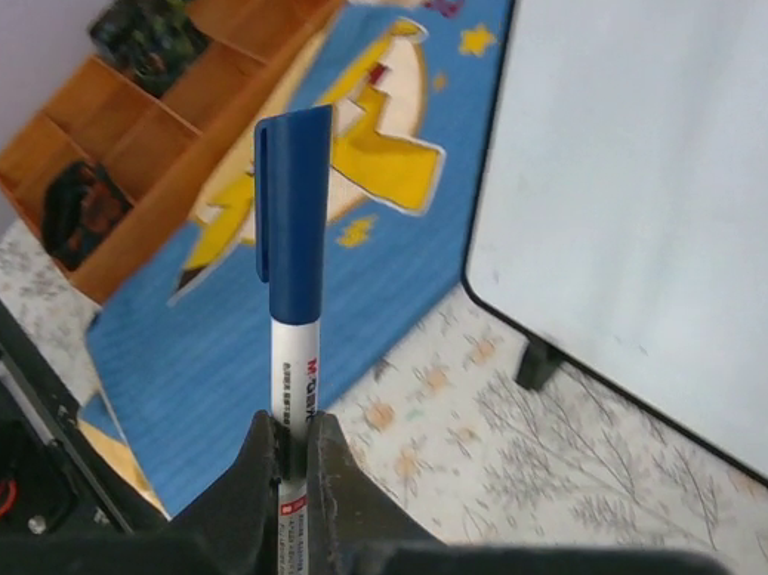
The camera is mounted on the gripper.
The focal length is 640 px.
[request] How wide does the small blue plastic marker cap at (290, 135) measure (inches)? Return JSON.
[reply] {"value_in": 0.5}
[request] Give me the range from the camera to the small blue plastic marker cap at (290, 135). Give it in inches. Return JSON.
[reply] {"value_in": 4.4}
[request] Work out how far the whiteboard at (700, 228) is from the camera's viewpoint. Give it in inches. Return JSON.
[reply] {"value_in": 10.4}
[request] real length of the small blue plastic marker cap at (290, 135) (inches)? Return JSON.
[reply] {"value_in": 1.5}
